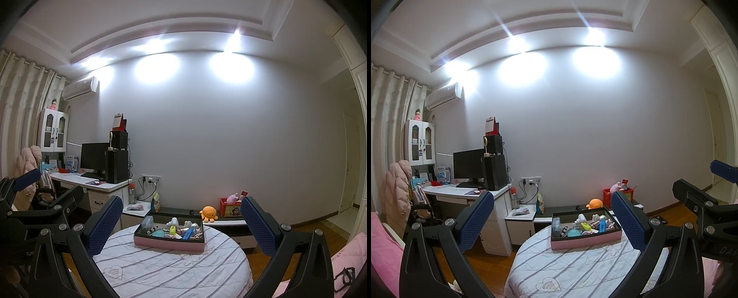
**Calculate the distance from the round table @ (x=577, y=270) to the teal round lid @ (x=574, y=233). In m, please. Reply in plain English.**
It comes to 0.191 m.

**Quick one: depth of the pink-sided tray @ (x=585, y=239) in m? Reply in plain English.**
The depth is 0.443 m.

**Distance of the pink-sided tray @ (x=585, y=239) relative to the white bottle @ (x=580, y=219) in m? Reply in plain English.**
I get 0.151 m.

